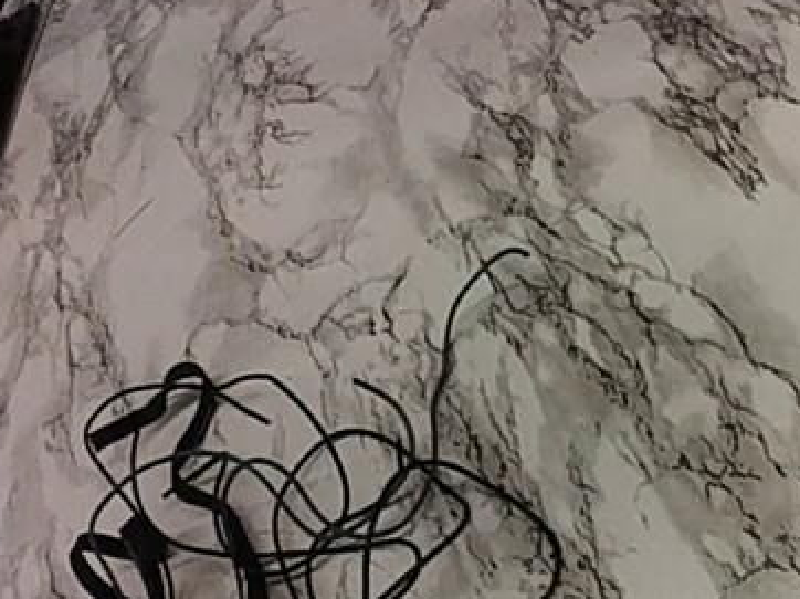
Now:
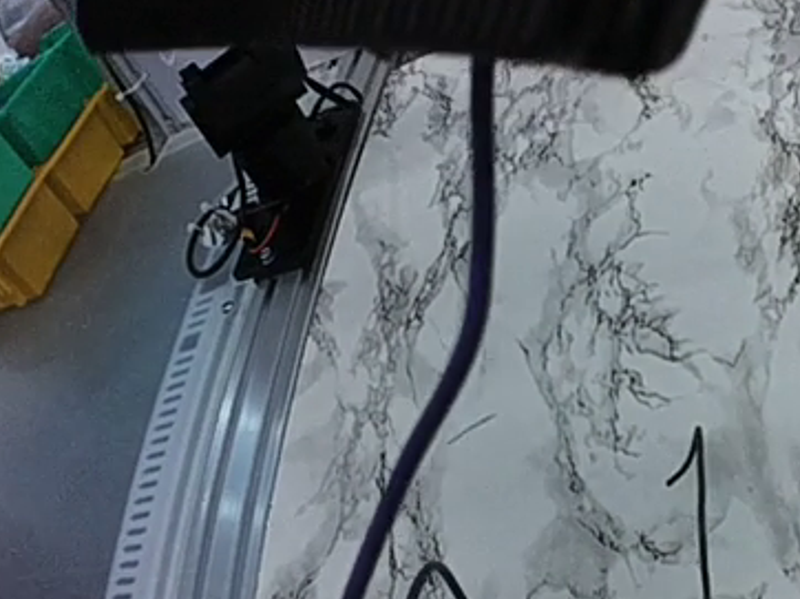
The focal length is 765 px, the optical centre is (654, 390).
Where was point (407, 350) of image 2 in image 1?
[78, 178]
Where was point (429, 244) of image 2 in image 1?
[97, 88]
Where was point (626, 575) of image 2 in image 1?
[276, 291]
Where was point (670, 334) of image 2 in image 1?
[309, 82]
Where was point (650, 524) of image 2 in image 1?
[295, 239]
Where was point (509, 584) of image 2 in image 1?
[171, 338]
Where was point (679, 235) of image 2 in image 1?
[318, 7]
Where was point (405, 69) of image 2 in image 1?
out of view
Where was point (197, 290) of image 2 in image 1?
out of view
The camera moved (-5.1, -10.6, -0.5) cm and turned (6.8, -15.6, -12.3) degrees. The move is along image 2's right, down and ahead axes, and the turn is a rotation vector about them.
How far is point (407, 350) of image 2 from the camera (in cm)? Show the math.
Match in image 1: (78, 178)
Lens distortion: too large to triangulate
Depth by eye ≈ 41.8 cm
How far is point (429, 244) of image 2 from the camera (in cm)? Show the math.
Match in image 1: (97, 88)
Lens distortion: too large to triangulate
Depth by eye ≈ 46.7 cm
